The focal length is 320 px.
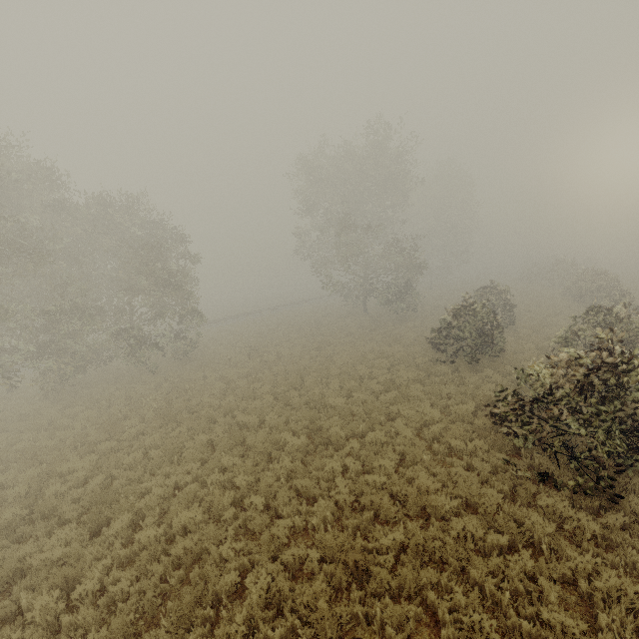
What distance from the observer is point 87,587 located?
6469 millimetres

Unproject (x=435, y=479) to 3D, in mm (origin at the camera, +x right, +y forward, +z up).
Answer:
(3109, 8539, -4283)

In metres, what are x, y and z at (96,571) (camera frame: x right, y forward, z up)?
(-4.73, 6.77, -5.34)

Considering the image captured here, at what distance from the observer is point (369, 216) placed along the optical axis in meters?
33.4

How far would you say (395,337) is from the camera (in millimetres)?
22062

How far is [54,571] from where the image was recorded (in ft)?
23.0

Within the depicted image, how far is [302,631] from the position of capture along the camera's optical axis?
5125 millimetres

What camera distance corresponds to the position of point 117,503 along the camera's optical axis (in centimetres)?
841

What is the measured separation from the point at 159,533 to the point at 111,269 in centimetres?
1944

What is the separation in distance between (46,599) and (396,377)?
13.6 metres

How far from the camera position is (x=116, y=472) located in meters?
10.5

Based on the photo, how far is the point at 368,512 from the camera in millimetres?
7531

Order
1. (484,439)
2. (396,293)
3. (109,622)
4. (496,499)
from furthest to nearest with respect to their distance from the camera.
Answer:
(396,293) → (484,439) → (496,499) → (109,622)

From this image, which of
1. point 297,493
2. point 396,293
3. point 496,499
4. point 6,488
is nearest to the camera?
point 496,499

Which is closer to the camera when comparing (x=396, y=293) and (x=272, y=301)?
(x=396, y=293)

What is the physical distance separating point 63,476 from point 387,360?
14.7 meters

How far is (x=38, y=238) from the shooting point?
51.4ft

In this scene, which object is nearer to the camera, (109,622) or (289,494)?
(109,622)

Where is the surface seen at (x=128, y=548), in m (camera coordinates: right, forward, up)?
(-4.54, 7.59, -5.45)

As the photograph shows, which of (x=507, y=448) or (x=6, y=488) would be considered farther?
(x=6, y=488)

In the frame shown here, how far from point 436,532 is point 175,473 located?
309 inches
